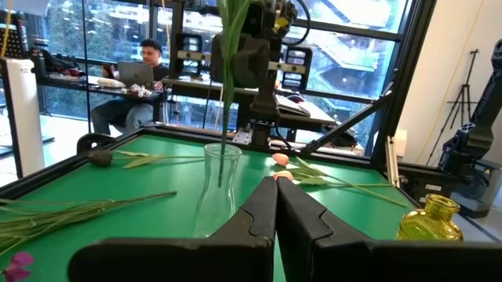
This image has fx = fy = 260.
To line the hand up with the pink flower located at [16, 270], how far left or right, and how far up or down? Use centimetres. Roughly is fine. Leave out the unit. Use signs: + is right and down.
[-26, 16]
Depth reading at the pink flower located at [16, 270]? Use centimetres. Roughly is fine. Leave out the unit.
26
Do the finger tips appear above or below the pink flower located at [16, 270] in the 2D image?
above
